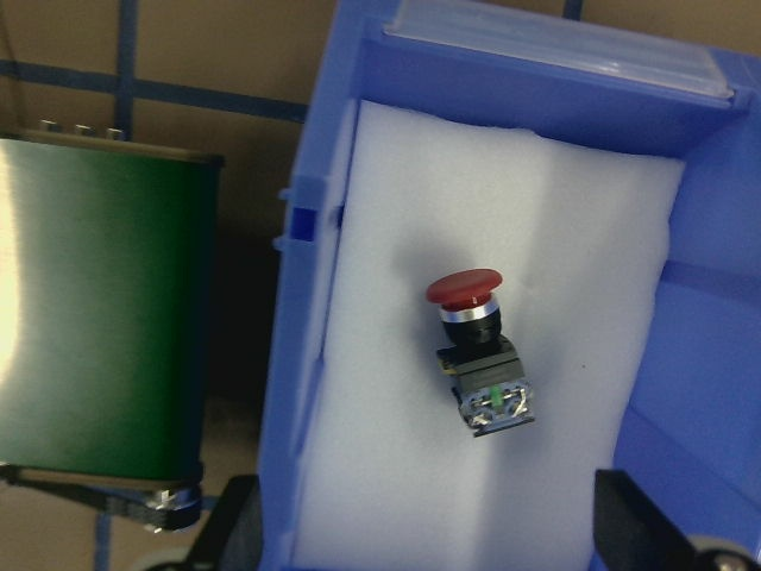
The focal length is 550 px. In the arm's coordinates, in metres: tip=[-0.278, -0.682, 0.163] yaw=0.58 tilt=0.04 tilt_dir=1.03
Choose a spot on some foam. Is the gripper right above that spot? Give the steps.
Foam: pixel (406, 493)
Spot straight below the gripper: (396, 369)
Gap right in the picture ~ 0.004 m
Gap up in the picture ~ -0.072 m
Picture right, in the arm's axes = (cos(yaw), sin(yaw)) = (cos(0.58), sin(0.58)) = (0.836, 0.548)
Picture up, in the arm's axes = (-sin(yaw), cos(yaw)) = (-0.548, 0.836)
Move = gap right * picture right + gap up * picture up = 0.004 * (0.836, 0.548) + (-0.072) * (-0.548, 0.836) = (0.043, -0.058) m
Goal = tip + move = (-0.278, -0.682) + (0.043, -0.058) = (-0.235, -0.740) m
Distance to move = sqrt(0.043**2 + (-0.058)**2) = 0.072 m
Lined up (within 0.02 m)? 0.072 >= 0.02, so no
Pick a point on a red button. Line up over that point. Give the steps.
Red button: pixel (460, 290)
Spot straight below the gripper: (396, 369)
Gap right in the picture ~ 0.029 m
Gap up in the picture ~ 0.046 m
Picture right, in the arm's axes = (cos(yaw), sin(yaw)) = (cos(0.58), sin(0.58)) = (0.836, 0.548)
Picture up, in the arm's axes = (-sin(yaw), cos(yaw)) = (-0.548, 0.836)
Move = gap right * picture right + gap up * picture up = 0.029 * (0.836, 0.548) + 0.046 * (-0.548, 0.836) = (-0.001, 0.054) m
Goal = tip + move = (-0.278, -0.682) + (-0.001, 0.054) = (-0.279, -0.628) m
Distance to move = sqrt((-0.001)**2 + 0.054**2) = 0.054 m
Lined up before moving (within 0.02 m)? 0.054 >= 0.02, so no
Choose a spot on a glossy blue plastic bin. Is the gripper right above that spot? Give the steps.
Glossy blue plastic bin: pixel (583, 83)
Spot straight below the gripper: (396, 369)
Gap right in the picture ~ 0.083 m
Gap up in the picture ~ 0.137 m
Picture right, in the arm's axes = (cos(yaw), sin(yaw)) = (cos(0.58), sin(0.58)) = (0.836, 0.548)
Picture up, in the arm's axes = (-sin(yaw), cos(yaw)) = (-0.548, 0.836)
Move = gap right * picture right + gap up * picture up = 0.083 * (0.836, 0.548) + 0.137 * (-0.548, 0.836) = (-0.006, 0.160) m
Goal = tip + move = (-0.278, -0.682) + (-0.006, 0.160) = (-0.284, -0.522) m
Distance to move = sqrt((-0.006)**2 + 0.160**2) = 0.160 m
Lined up (within 0.02 m)? 0.160 >= 0.02, so no
